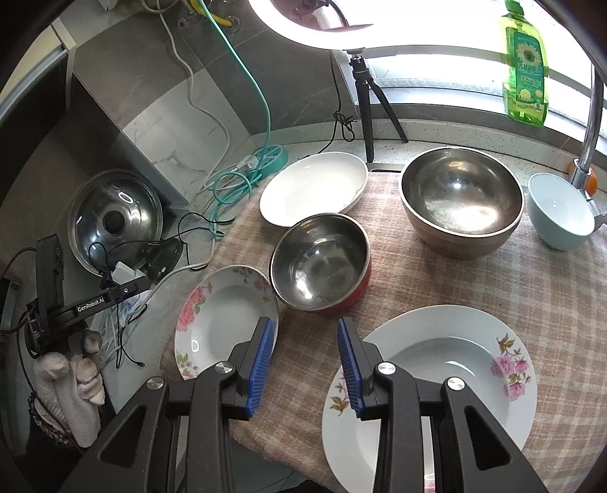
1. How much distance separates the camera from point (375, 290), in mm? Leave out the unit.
254
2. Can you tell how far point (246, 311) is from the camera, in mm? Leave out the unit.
308
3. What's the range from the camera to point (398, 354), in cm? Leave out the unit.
19.1
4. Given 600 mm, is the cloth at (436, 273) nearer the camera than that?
yes
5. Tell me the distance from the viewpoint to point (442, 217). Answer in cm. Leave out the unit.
23.0
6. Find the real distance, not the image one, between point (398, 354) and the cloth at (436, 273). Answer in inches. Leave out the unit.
4.0
